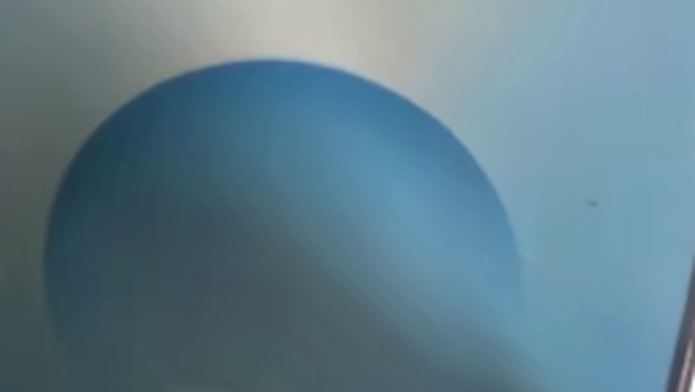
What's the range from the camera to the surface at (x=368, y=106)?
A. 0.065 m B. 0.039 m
A.

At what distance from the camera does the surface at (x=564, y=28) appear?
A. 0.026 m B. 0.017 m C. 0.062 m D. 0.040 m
C.

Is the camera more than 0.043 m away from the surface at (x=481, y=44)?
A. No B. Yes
B.

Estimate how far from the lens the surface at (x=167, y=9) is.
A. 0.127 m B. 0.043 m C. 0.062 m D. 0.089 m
C.

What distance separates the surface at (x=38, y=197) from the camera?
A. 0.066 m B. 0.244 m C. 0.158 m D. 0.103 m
A.

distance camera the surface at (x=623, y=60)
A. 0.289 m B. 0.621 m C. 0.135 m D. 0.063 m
D.

